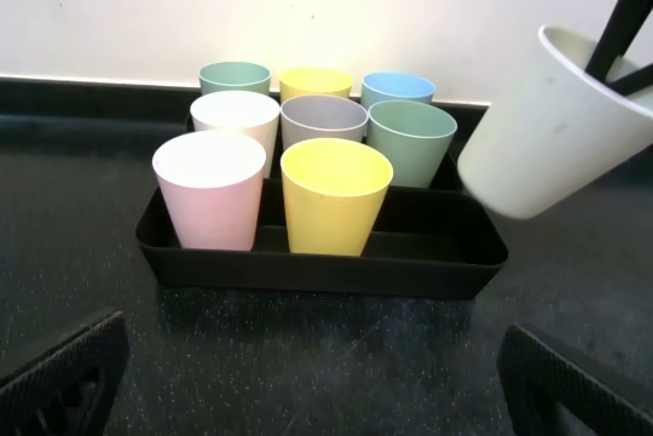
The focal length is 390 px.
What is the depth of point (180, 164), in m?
0.276
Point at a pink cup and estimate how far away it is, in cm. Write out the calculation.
Position in the image: (208, 162)
Edges: (206, 249), (210, 131)
Span in the image = sqrt((210 - 206)^2 + (249 - 131)^2) = 118 px
True span: about 8.5 cm
Depth = focal length * true span / span in the image = 390 * 8.5 / 118 = 28.1 cm
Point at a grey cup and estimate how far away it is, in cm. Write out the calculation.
Position in the image: (318, 115)
Edges: (281, 123), (367, 114)
Span in the image = sqrt((367 - 281)^2 + (123 - 114)^2) = 86 px
True span: about 7.5 cm
Depth = focal length * true span / span in the image = 390 * 7.5 / 86 = 34.0 cm
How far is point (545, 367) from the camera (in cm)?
8.0
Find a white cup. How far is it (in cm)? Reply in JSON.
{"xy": [562, 128], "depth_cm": 17.2}
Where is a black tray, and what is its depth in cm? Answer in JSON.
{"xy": [448, 264], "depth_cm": 26.0}
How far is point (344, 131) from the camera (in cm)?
31.3
